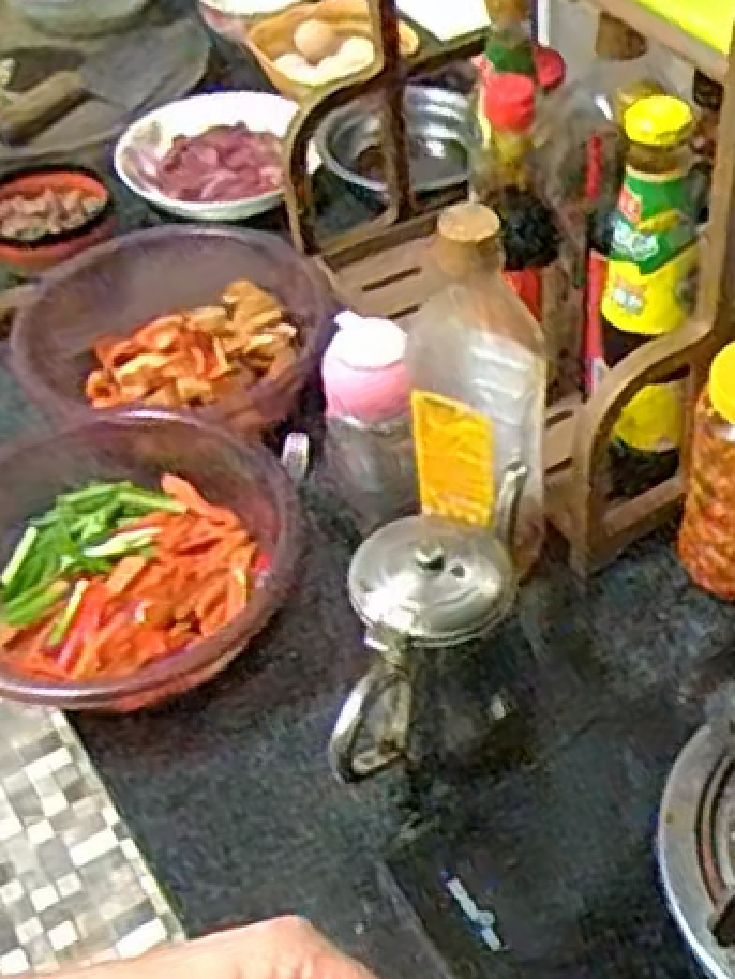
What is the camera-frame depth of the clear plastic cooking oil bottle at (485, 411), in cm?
74.2
